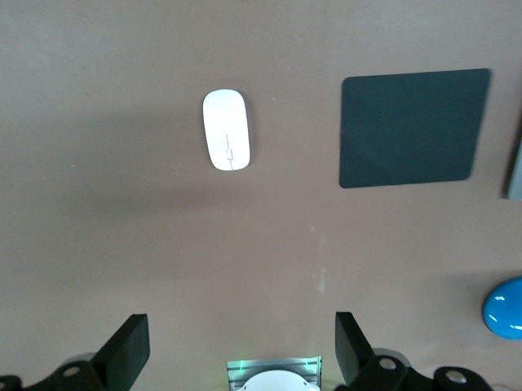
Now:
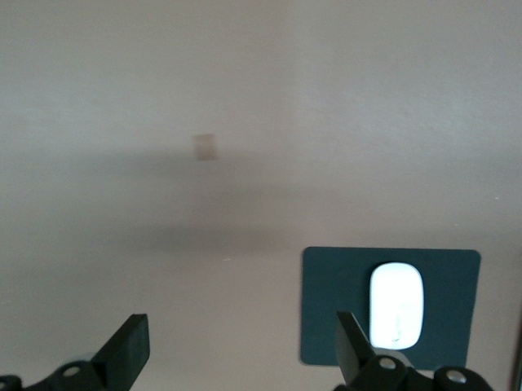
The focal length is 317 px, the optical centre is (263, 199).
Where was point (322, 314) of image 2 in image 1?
[358, 141]
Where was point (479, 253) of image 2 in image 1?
[490, 69]
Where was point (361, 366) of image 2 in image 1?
on the gripper
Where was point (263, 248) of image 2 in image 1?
[306, 84]
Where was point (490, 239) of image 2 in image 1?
[501, 54]
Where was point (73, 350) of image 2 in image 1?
[141, 203]
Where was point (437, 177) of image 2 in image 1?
out of view
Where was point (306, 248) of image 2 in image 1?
[344, 79]
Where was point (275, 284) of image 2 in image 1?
[317, 117]
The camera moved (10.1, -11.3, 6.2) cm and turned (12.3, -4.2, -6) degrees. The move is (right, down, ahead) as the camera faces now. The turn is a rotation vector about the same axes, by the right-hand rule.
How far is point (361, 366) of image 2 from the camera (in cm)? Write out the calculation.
Match in image 1: it moves with the camera, so can't triangulate
Estimated depth ≈ 11.1 cm
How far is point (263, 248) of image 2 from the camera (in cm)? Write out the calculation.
Match in image 1: (306, 84)
Lens distortion: small
Corrected for the turn = (306, 84) rotated by (-12.3, 4.2, 6) degrees = (335, 161)
Disparity in y = 161 - 248 = -87 px
Pixels from centre = 161 - 199 = -38 px
Depth = (focal length × move down - pixels from centre × move ahead) / disparity = (317 × (-11.3) - (-38) × 6.2) / (-87) = (-3582.1 - (-235.6)) / (-87) = -3346.5 / (-87) = 38.5 cm
